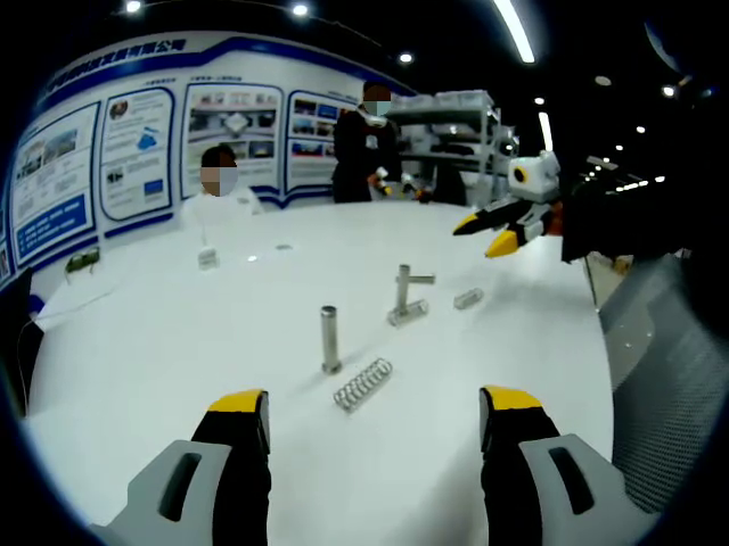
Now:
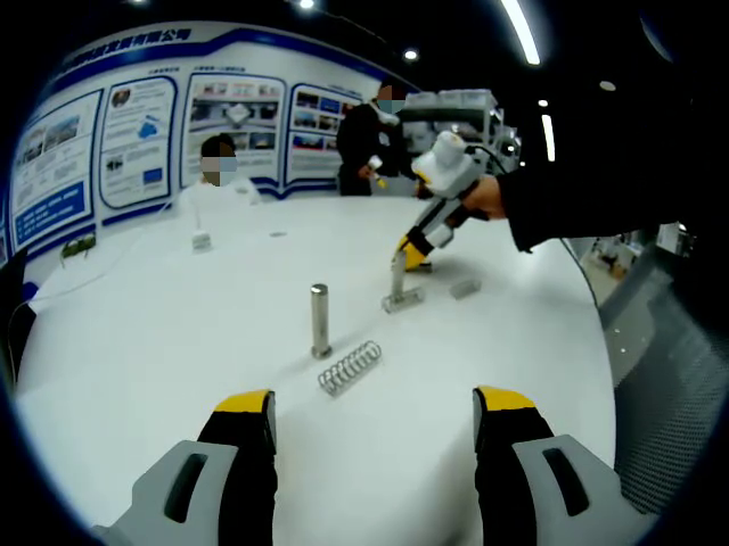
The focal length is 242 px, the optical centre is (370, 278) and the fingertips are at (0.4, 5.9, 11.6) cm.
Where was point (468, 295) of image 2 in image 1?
[471, 305]
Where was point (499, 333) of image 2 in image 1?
[502, 343]
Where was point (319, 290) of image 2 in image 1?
[328, 313]
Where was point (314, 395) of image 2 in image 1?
[329, 412]
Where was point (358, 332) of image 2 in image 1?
[366, 347]
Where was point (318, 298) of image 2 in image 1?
[328, 321]
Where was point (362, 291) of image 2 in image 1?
[368, 306]
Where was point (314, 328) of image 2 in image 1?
[324, 346]
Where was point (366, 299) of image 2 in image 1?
[372, 314]
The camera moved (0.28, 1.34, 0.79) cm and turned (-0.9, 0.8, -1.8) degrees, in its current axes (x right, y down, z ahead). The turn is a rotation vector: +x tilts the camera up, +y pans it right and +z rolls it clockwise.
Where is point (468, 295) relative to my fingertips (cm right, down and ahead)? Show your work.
Same point in image 1: (471, 305)
Lens distortion: small
Without the rotation = (471, 305) rotated by (0.9, -0.8, 1.8) degrees = (466, 304)
Shift in y = 304 - 295 = 9 px, too small to triangulate
Depth ≈ 29.5 cm
Right of the camera ≈ 12.7 cm
Down from the camera ≈ 2.1 cm
From the fingertips = (right, down, depth) - fingertips = (12.7, 2.1, 29.5) - (0.4, 5.9, 11.6) = (12.3, -3.8, 17.9) cm
Would closing now pinch that exact spot? no
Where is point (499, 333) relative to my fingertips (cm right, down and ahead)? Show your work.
Same point in image 1: (502, 343)
Lens distortion: too large to triangulate
Depth ≈ 21.9 cm
Right of the camera ≈ 13.3 cm
Down from the camera ≈ 5.6 cm
From the fingertips = (right, down, depth) - fingertips = (13.3, 5.6, 21.9) - (0.4, 5.9, 11.6) = (12.9, -0.3, 10.3) cm
Would closing now pinch that exact spot? no
